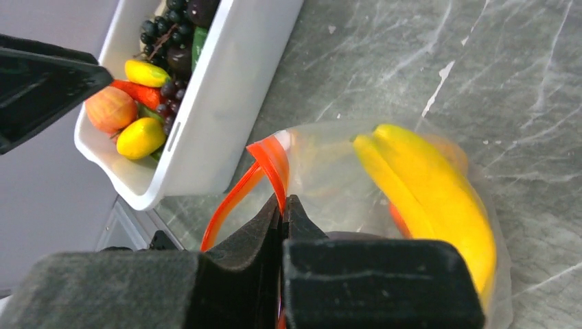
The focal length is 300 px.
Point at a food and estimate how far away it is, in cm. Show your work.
Location: (110, 106)
Edge pixels: (91, 122), (131, 97)
Size in the image = √((131 − 91)² + (122 − 97)²) = 47 px
True size ≈ 7.1 cm
Depth = focal length × true size ÷ size in the image = 300 × 7.1 ÷ 47 = 45.3 cm
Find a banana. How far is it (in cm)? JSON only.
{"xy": [429, 191], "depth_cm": 23.2}
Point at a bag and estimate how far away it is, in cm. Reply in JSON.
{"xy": [384, 181], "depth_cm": 24.7}
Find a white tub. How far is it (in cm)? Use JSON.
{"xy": [253, 23], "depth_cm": 38.6}
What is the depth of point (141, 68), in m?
0.464
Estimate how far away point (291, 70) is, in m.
0.462
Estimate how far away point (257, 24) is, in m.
0.393
